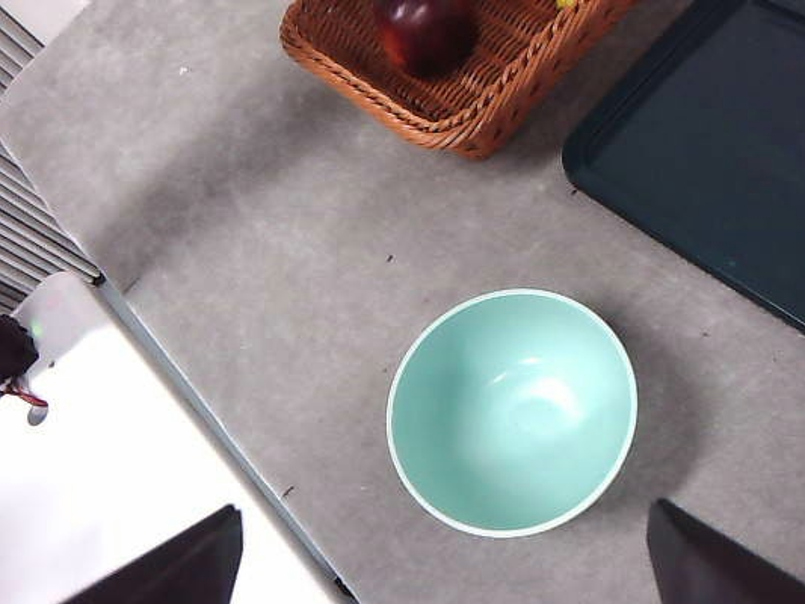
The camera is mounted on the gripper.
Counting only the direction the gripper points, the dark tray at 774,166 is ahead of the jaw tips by 28 cm.
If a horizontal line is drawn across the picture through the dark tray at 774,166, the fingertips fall below it.
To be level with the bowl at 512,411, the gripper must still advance 23 cm.
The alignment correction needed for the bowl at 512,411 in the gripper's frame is 4 cm right and 9 cm down.
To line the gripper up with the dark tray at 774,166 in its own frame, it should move 18 cm right and 4 cm up.
